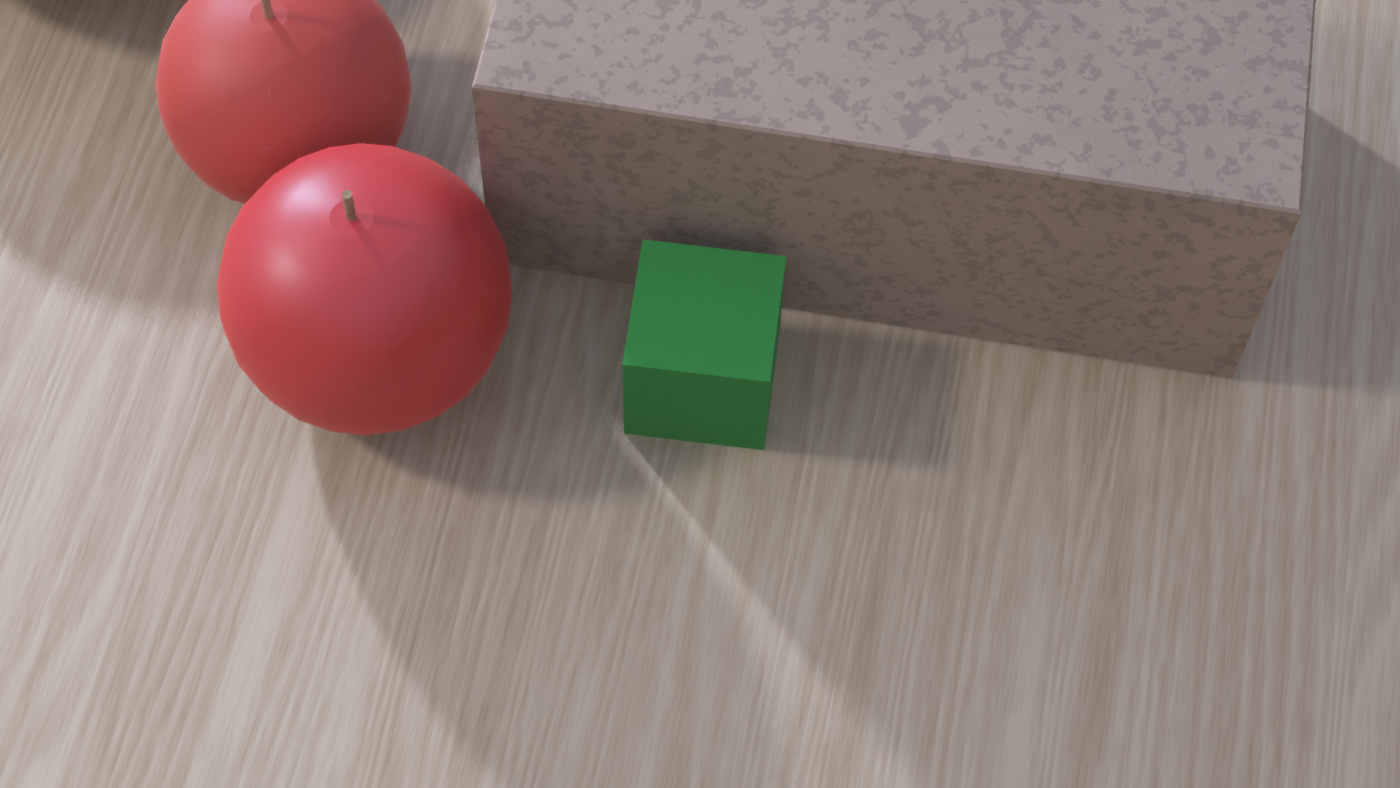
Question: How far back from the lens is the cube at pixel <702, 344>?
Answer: around 63.6cm

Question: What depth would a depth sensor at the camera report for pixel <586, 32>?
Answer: around 62.5cm

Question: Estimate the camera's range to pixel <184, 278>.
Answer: around 68.7cm

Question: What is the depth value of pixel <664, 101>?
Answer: around 61.6cm

